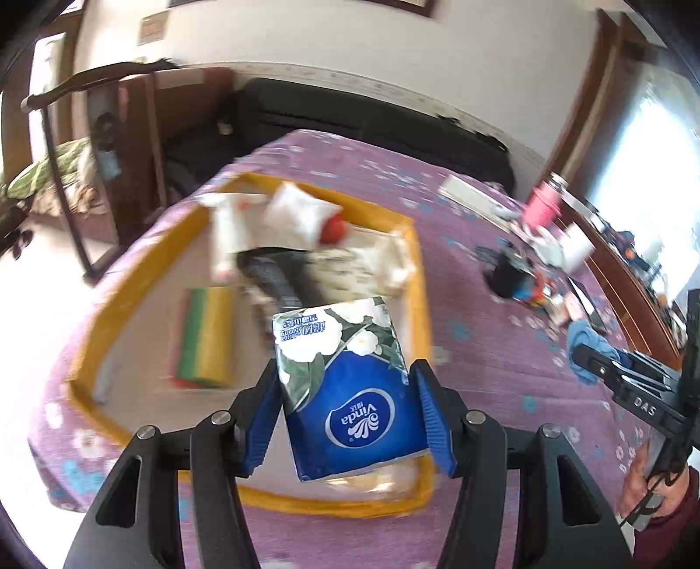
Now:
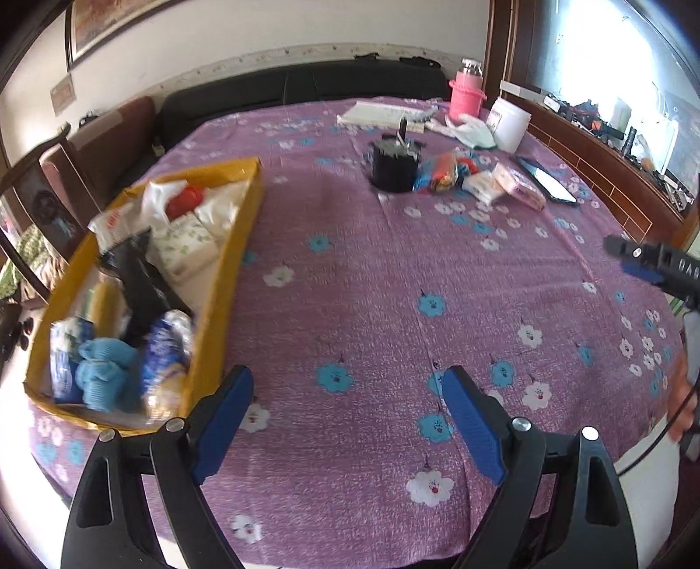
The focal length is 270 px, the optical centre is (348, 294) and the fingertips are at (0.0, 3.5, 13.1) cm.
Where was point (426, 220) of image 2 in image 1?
[523, 330]
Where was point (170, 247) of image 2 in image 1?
[338, 286]
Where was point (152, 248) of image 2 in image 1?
[304, 275]
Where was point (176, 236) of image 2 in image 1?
[339, 273]
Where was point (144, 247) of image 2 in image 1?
[301, 270]
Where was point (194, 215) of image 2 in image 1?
[349, 253]
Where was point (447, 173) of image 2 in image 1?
[542, 295]
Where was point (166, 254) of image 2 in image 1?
[331, 292]
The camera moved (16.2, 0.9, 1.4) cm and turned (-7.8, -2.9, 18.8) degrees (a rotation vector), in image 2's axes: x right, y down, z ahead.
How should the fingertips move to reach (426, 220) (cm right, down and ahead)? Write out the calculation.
Same point in image 1: (523, 330)
Lens distortion: too large to triangulate
Depth ≈ 27.5 cm
Right of the camera ≈ 8.4 cm
Down from the camera ≈ -8.0 cm
From the fingertips = (right, down, depth) - fingertips = (8.4, -8.0, 27.5) - (0.0, 3.5, 13.1) = (8.4, -11.5, 14.4) cm
Would the fingertips close on that exact spot? no
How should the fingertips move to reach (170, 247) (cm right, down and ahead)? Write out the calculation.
Same point in image 1: (338, 286)
Lens distortion: too large to triangulate
Depth ≈ 21.0 cm
Right of the camera ≈ -16.8 cm
Down from the camera ≈ -4.4 cm
From the fingertips = (right, down, depth) - fingertips = (-16.8, -4.4, 21.0) - (0.0, 3.5, 13.1) = (-16.8, -7.9, 7.9) cm
Would the fingertips close on that exact spot? no
